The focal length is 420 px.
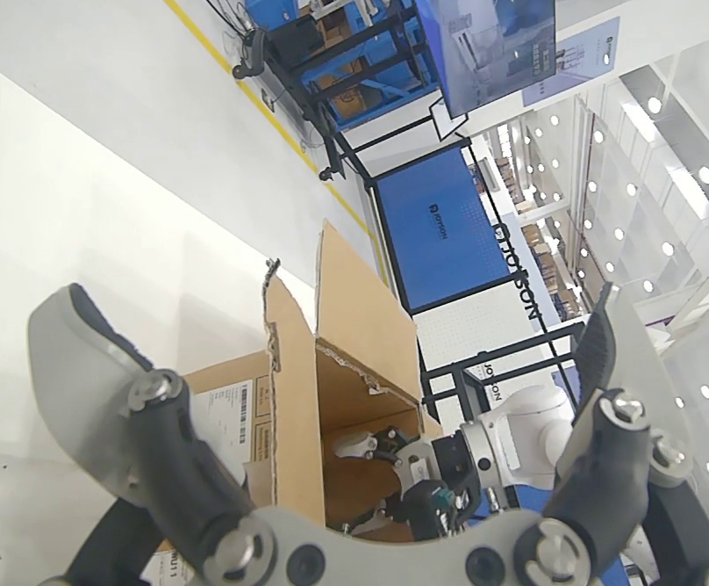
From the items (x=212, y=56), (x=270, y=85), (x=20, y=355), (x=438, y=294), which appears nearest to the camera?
(x=20, y=355)

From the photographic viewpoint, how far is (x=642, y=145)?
4.495m

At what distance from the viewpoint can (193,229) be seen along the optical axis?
0.515 meters

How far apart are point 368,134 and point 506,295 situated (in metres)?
1.819

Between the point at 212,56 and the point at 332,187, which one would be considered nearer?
the point at 212,56

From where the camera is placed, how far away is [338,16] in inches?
102.85

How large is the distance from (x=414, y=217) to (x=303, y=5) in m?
1.950

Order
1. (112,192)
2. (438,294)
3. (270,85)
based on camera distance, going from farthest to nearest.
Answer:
(438,294)
(270,85)
(112,192)

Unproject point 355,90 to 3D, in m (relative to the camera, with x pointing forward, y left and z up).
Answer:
(3.291, -0.006, 1.626)

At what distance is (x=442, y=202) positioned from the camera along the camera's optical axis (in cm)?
379.9

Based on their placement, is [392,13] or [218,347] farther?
[392,13]

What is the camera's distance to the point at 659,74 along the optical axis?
3.959 metres

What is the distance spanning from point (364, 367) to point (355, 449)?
125mm

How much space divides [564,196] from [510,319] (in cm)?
333.7

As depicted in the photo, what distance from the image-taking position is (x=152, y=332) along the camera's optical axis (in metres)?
0.413

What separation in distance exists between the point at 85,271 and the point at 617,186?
20.632ft

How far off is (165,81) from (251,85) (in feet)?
2.722

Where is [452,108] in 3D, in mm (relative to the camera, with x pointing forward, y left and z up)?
(2873, -693, 1315)

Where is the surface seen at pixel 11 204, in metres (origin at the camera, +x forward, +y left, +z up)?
(0.330, 0.261, 0.067)

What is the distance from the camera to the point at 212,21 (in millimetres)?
2239

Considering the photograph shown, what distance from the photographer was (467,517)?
410 mm

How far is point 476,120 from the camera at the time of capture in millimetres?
3531

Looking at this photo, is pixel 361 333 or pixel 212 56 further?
pixel 212 56
